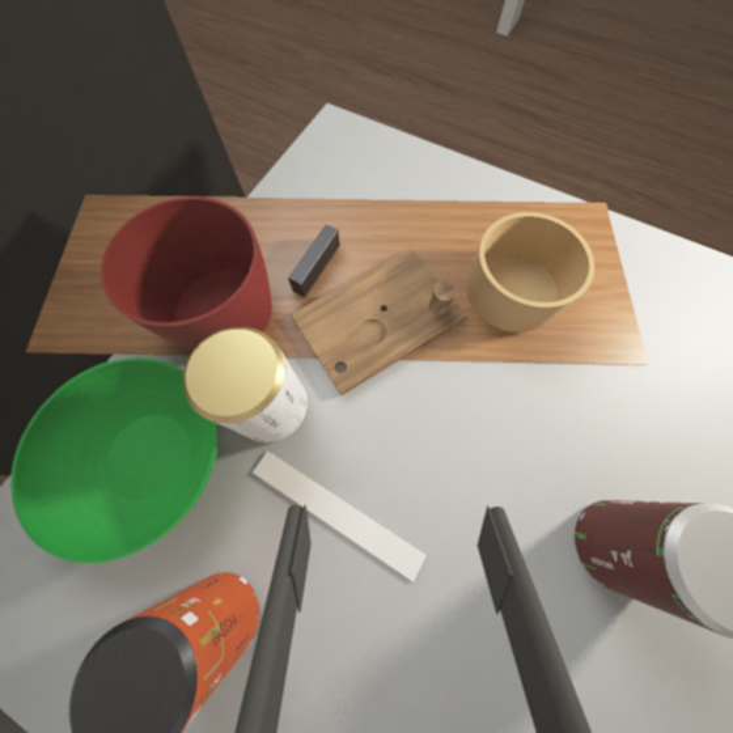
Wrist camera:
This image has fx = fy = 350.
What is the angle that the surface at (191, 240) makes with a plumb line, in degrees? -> 7 deg
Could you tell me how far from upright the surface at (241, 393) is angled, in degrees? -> 90 deg
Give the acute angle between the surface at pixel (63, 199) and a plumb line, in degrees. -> 0 deg
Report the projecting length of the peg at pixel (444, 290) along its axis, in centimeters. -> 3.1 cm
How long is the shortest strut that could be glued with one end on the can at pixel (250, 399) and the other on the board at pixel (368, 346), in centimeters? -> 2.8 cm
